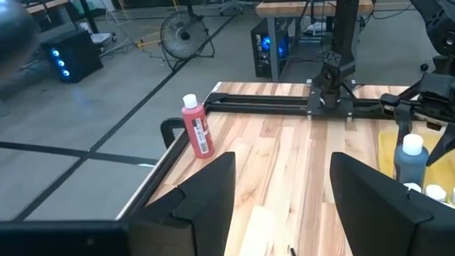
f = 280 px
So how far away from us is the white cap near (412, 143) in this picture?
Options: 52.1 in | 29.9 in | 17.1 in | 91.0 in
17.1 in

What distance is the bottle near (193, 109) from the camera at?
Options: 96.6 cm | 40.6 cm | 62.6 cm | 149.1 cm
62.6 cm

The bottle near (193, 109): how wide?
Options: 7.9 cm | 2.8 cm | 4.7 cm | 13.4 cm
4.7 cm

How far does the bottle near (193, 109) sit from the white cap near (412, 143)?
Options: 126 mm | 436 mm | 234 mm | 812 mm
436 mm

